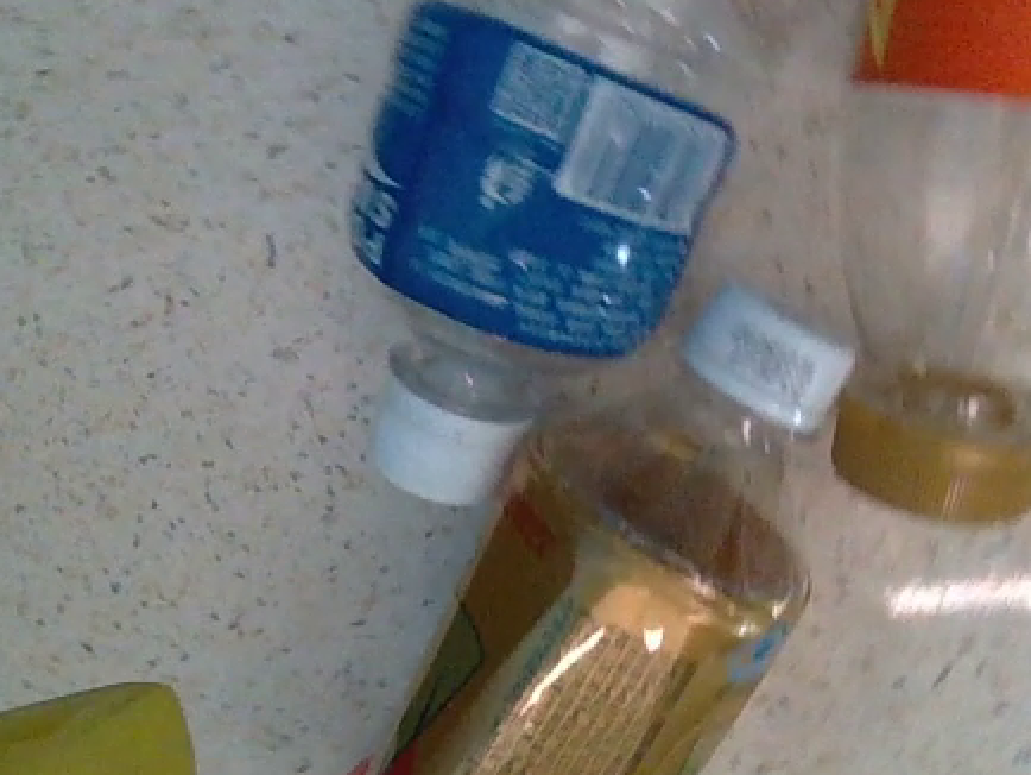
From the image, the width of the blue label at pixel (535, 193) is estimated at 2 inches.
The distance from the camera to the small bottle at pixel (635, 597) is 6 inches.
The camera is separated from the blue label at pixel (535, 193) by 6 inches.
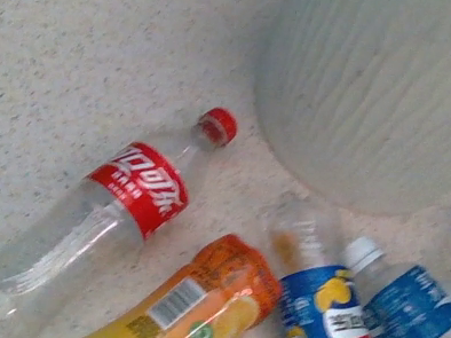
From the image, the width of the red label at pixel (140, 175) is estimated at 2 inches.
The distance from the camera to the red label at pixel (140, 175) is 12 inches.
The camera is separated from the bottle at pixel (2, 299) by 10 inches.
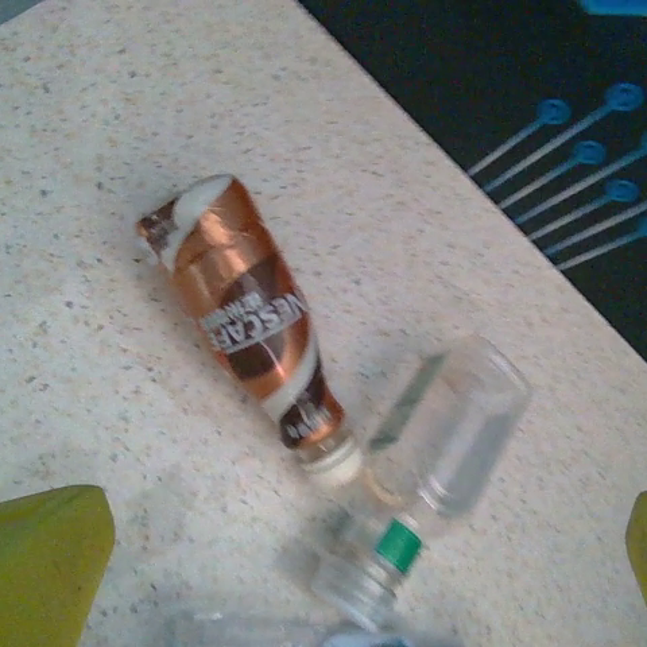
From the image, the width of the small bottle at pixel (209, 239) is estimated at 2 inches.
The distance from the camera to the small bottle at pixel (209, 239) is 9 inches.
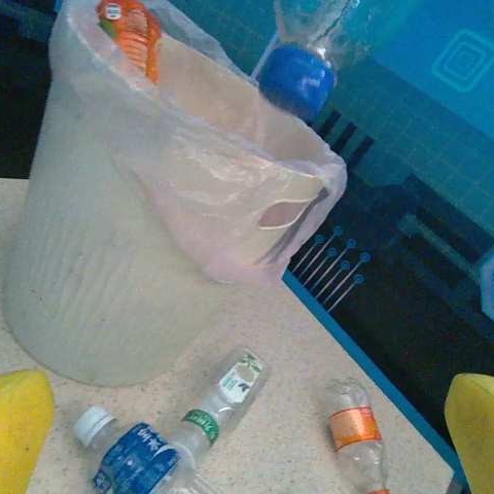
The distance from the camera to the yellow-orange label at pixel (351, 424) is 20 inches.
